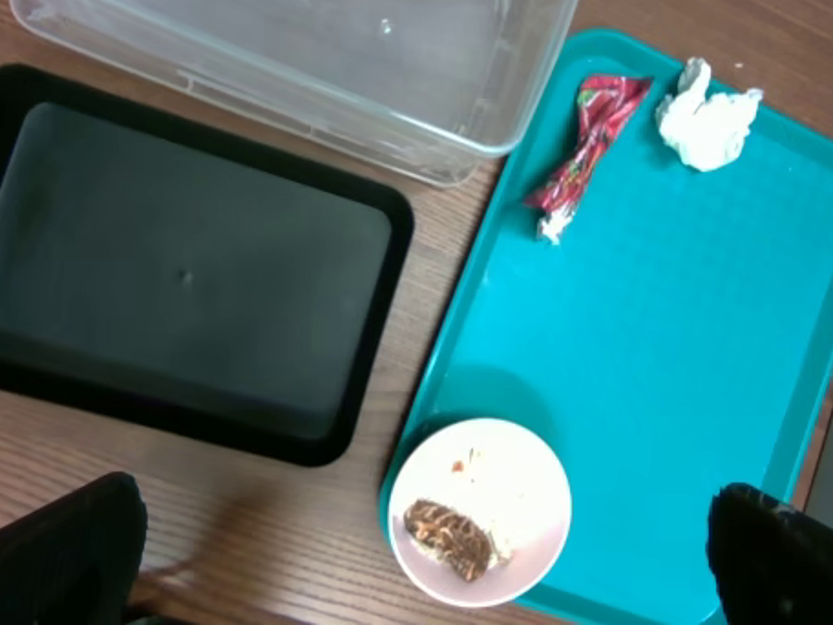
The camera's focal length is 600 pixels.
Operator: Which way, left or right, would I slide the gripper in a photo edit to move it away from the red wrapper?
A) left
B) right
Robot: A
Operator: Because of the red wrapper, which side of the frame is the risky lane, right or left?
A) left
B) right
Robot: B
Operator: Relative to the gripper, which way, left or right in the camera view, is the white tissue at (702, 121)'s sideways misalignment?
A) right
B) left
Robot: A
